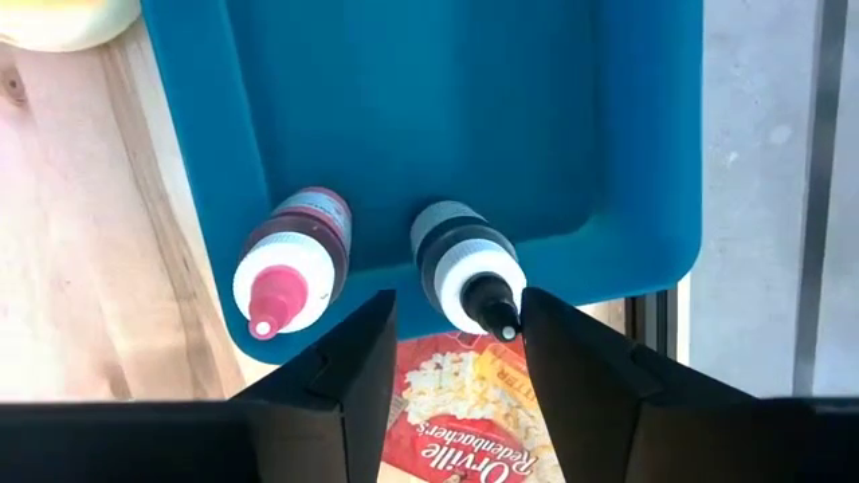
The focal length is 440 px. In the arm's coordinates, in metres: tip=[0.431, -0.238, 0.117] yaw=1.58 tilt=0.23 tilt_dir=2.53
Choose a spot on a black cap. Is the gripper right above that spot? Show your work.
Black cap: at (491, 303)
Spot straight below the gripper: (446, 281)
Offset right in the picture ≈ 0.011 m
Offset up in the picture ≈ -0.003 m
Picture right, in the arm's axes = (cos(yaw), sin(yaw)) = (cos(1.58), sin(1.58)) = (-0.009, 1.000)
Picture up, in the arm's axes = (-sin(yaw), cos(yaw)) = (-1.000, -0.009)
Move = offset right · picture right + offset up · picture up = 0.011 · (-0.009, 1.000) + (-0.003) · (-1.000, -0.009) = (0.003, 0.011) m
New position = tip + move = (0.431, -0.238) + (0.003, 0.011) = (0.434, -0.227) m
Length of the move = √(0.003² + 0.011²) = 0.011 m
Lined up (within 0.02 m)? 0.011 < 0.02, so yes
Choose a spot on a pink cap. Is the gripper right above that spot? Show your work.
Pink cap: at (285, 274)
Spot straight below the gripper: (446, 281)
Offset right in the picture ≈ -0.048 m
Offset up in the picture ≈ 0.005 m
Picture right, in the arm's axes = (cos(yaw), sin(yaw)) = (cos(1.58), sin(1.58)) = (-0.009, 1.000)
Picture up, in the arm's axes = (-sin(yaw), cos(yaw)) = (-1.000, -0.009)
Move = offset right · picture right + offset up · picture up = -0.048 · (-0.009, 1.000) + 0.005 · (-1.000, -0.009) = (-0.005, -0.048) m
New position = tip + move = (0.431, -0.238) + (-0.005, -0.048) = (0.426, -0.286) m
Length of the move = √((-0.005)² + (-0.048)²) = 0.048 m
Lined up (within 0.02 m)? 0.048 ≥ 0.02, so no
